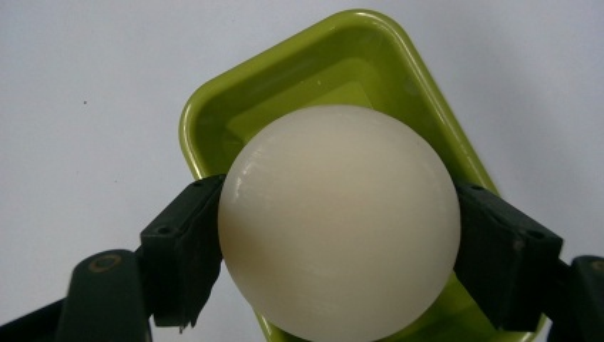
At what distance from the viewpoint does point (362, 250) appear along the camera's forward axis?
0.07 metres

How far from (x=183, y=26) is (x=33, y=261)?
0.14m

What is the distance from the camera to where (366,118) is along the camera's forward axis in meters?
0.08

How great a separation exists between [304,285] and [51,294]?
0.15 meters

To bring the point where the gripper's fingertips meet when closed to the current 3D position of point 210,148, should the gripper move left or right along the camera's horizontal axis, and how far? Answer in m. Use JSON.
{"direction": "left", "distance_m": 0.044}

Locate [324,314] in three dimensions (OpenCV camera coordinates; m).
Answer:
(0.005, 0.035, 0.074)

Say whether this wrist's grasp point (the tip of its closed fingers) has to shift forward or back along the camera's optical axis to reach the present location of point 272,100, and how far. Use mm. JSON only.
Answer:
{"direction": "forward", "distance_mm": 19}

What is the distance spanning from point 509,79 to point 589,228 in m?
0.07

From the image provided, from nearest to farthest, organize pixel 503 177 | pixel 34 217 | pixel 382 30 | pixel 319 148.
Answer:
pixel 319 148 → pixel 382 30 → pixel 503 177 → pixel 34 217

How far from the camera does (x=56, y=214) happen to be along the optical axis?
0.16 metres

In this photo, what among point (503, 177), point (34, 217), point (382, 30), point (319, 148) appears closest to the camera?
point (319, 148)

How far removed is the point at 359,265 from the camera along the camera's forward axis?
0.07 meters

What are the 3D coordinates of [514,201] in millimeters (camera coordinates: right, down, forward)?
(91, 13, 131)

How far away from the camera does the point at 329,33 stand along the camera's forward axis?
0.367 ft

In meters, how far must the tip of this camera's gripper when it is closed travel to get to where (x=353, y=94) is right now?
0.05

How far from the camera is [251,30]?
15.4cm

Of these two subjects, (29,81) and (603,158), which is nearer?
(603,158)

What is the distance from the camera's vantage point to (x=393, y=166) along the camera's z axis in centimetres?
7.3

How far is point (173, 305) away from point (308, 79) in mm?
97

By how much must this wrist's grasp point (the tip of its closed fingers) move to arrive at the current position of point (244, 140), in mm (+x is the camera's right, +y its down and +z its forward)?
(-35, -20, 27)

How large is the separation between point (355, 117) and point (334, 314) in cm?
4.8

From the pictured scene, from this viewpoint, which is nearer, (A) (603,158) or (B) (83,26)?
(A) (603,158)

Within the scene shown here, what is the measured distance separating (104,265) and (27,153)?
0.494 feet

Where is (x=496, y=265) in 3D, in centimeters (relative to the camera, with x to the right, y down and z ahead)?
(4.5, 2.2, 7.0)

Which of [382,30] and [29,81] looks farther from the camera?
[29,81]

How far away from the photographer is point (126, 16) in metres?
0.16

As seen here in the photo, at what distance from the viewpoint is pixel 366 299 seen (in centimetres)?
7.4
